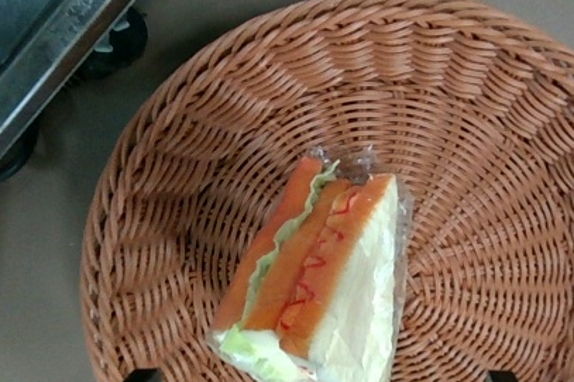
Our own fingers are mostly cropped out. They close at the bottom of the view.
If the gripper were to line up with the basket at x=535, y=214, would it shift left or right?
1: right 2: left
1
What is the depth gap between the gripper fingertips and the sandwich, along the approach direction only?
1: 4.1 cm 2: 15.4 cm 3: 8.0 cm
1
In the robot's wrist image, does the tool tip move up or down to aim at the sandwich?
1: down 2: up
2
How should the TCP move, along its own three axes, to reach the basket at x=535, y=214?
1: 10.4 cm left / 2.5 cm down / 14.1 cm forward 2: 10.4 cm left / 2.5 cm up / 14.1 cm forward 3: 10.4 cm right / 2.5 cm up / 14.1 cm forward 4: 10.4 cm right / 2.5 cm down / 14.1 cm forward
3
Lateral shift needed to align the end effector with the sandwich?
0.4 cm left
